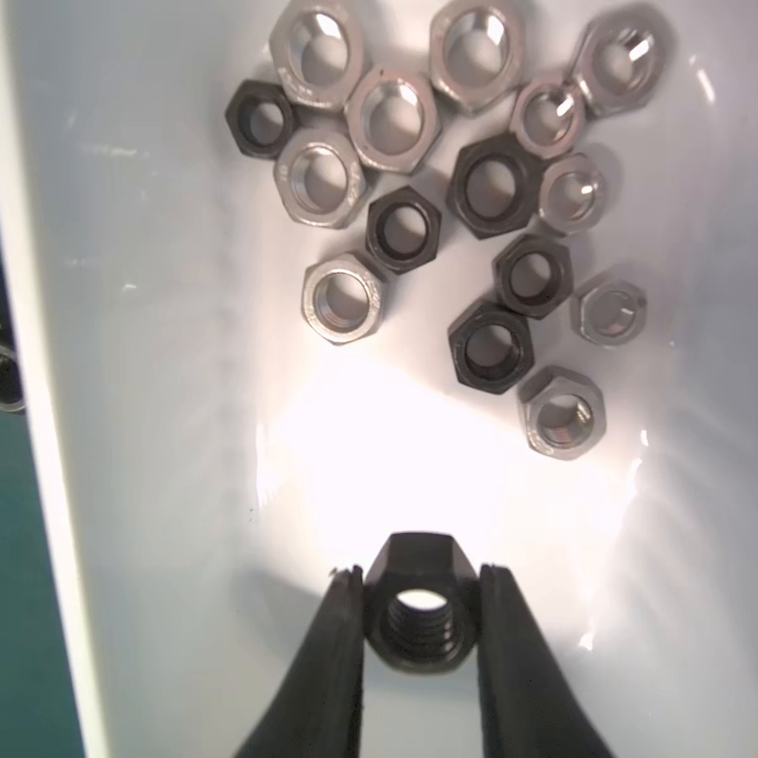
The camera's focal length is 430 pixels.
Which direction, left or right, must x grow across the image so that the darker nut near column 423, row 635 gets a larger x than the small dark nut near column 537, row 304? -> left
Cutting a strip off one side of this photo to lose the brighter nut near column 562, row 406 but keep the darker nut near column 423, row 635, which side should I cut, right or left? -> right
